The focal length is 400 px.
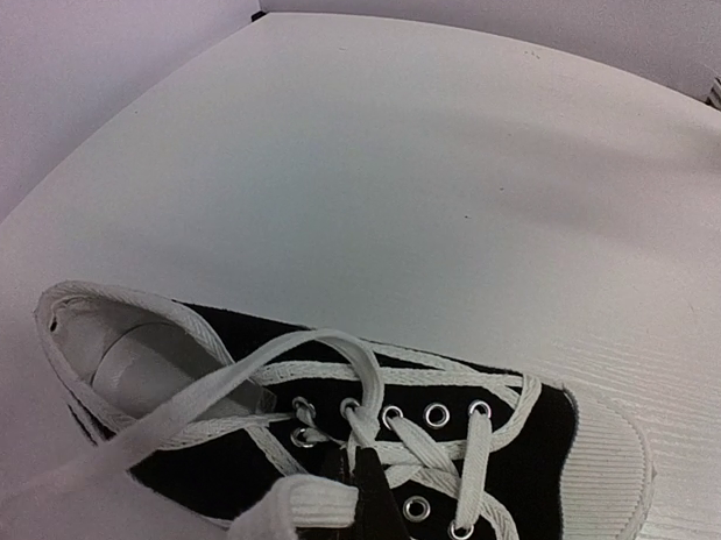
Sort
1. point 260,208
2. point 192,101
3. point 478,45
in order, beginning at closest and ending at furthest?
point 260,208
point 192,101
point 478,45

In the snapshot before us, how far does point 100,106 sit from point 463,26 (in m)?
0.496

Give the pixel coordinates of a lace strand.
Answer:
[285, 506]

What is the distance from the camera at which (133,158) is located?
306 mm

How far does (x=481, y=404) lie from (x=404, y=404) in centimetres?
2.7

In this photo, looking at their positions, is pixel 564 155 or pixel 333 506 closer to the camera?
pixel 333 506

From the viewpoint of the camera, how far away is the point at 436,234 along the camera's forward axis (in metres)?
0.234

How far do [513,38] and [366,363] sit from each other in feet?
1.647

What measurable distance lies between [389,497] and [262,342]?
0.068 meters

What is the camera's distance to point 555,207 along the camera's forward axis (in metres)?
0.244

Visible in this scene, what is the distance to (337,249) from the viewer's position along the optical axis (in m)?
0.230

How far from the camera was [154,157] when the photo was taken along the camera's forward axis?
304mm

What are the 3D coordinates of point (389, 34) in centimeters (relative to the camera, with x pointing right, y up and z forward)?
(3.8, 29.7, 44.2)

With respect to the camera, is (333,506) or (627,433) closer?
(333,506)

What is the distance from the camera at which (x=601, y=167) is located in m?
0.271

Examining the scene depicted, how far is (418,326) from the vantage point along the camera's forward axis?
197 mm

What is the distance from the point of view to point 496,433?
0.393 feet

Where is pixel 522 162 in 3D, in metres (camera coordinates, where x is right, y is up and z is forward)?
(0.121, 0.080, 0.274)
